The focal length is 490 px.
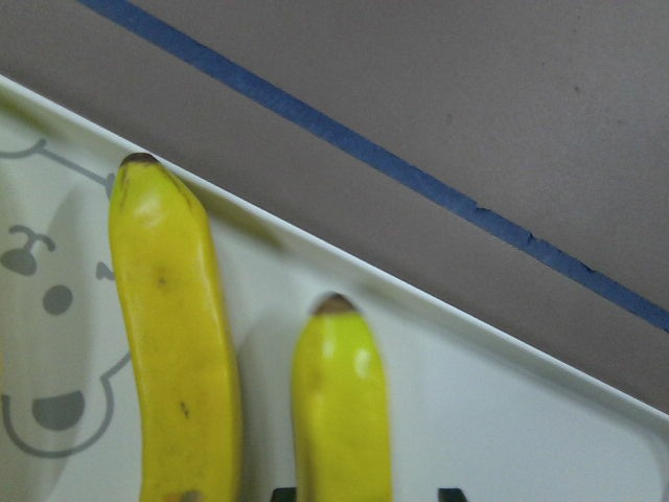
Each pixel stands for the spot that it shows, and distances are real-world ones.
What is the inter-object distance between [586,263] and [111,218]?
20.5 cm

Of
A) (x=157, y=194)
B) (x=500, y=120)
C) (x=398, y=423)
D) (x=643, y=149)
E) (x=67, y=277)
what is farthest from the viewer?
(x=643, y=149)

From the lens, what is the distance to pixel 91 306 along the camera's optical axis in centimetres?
17.3

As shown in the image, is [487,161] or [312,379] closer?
[312,379]

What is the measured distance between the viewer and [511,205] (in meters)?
0.221

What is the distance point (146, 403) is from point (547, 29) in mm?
235

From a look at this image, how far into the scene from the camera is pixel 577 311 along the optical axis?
227 mm

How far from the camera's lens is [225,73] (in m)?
0.191

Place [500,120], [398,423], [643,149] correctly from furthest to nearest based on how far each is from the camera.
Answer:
[643,149] > [500,120] > [398,423]

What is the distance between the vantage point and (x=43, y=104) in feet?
0.545

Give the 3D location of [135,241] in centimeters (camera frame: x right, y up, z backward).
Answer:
(-6.0, 0.4, -14.6)

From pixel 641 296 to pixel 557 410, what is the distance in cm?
7.3

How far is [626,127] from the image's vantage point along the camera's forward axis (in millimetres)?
241

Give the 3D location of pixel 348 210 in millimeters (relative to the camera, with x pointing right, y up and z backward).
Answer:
(6, 18, -201)

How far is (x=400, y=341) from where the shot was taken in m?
0.202

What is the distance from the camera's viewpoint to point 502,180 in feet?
0.724

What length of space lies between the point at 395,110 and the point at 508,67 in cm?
6.2

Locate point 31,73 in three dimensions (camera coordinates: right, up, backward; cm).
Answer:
(-10.9, 6.5, -17.4)

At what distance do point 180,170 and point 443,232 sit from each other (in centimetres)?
11.1

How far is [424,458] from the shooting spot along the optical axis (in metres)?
0.201

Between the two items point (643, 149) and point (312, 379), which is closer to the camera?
point (312, 379)

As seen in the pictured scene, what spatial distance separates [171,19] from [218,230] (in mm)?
84
